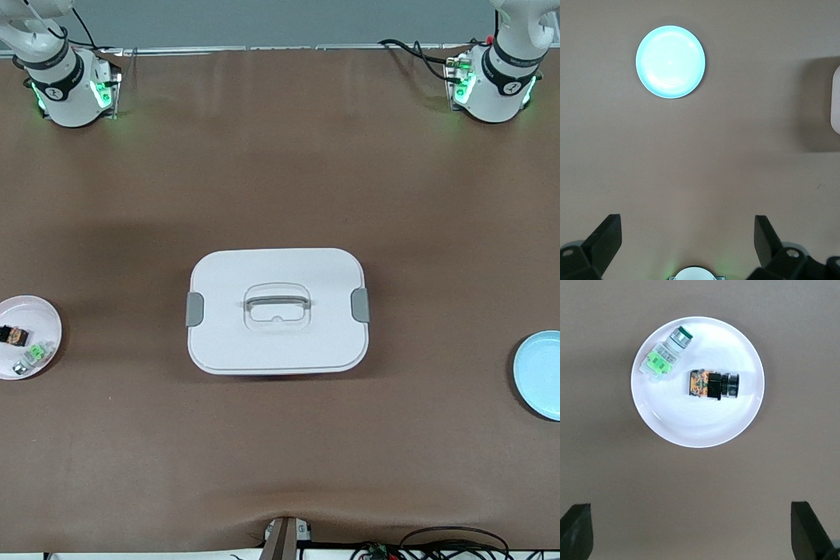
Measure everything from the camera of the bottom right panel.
The off-center distance of the switch seen at [713, 384] from the gripper centerline is fourteen millimetres to the right.
Along where the gripper points, the separation between its tips and the switch seen at [713, 384] is two hundred ninety-seven millimetres.
